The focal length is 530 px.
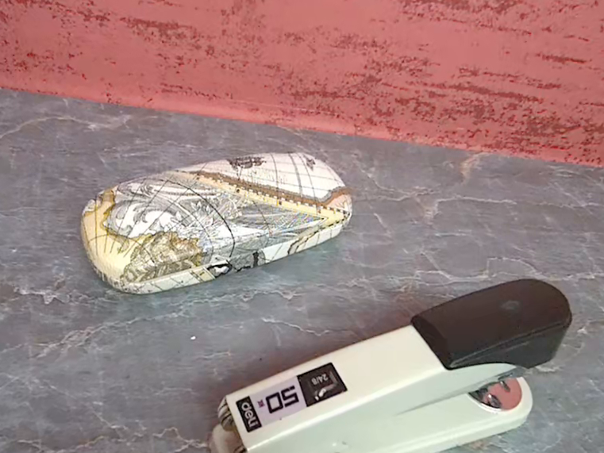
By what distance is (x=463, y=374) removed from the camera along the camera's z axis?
0.710 feet

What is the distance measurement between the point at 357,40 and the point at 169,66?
149 mm

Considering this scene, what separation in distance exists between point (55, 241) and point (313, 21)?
24.9cm

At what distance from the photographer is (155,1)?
1.326ft

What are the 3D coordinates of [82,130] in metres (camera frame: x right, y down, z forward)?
(-0.163, -0.066, 0.378)

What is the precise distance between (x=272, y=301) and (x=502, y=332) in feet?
0.372

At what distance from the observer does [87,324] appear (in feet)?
0.807

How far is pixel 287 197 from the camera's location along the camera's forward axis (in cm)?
30.3

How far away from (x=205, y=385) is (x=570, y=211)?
29.8 centimetres

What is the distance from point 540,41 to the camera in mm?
438

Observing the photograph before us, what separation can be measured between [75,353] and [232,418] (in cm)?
9.0

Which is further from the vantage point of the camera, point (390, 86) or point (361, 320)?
point (390, 86)

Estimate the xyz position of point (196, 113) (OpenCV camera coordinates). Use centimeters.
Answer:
(-8.7, -8.4, 42.5)

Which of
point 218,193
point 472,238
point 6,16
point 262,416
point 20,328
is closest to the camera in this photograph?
point 262,416

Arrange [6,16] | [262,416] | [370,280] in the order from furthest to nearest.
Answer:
[6,16], [370,280], [262,416]

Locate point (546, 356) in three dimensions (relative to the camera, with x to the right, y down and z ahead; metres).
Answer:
(0.098, 0.051, 0.236)

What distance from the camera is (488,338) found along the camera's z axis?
21.7 centimetres

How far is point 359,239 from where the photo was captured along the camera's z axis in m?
0.340

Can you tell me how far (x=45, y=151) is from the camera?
1.144ft

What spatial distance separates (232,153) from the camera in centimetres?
39.0

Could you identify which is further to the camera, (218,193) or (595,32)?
(595,32)

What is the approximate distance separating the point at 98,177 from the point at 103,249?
0.338ft

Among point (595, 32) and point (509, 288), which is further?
point (595, 32)
